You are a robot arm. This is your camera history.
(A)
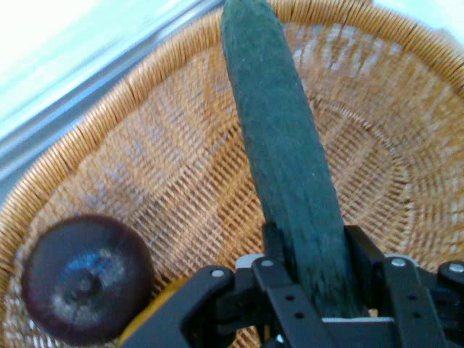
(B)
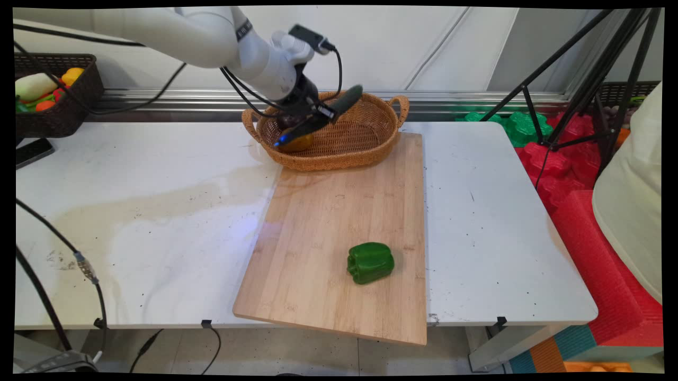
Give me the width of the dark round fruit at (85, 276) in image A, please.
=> 3.0 inches
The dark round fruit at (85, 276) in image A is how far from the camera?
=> 10.4 inches
